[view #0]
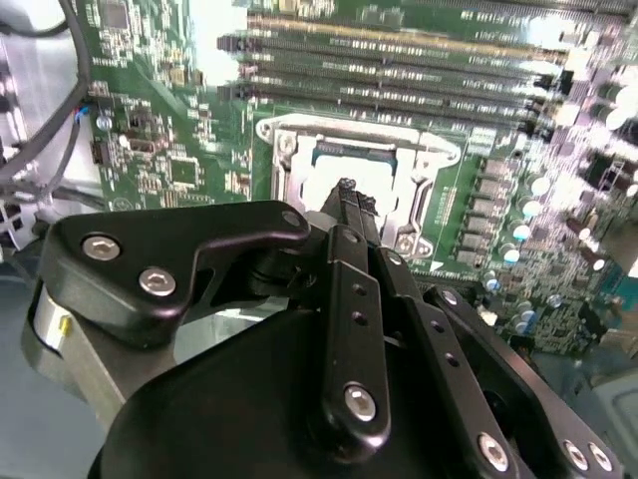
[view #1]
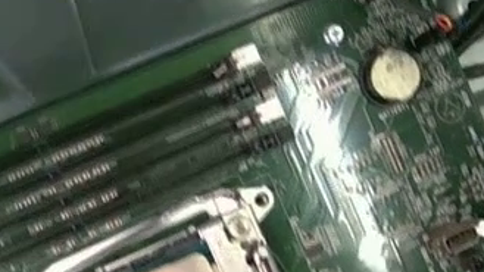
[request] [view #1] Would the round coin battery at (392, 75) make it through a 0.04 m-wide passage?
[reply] yep
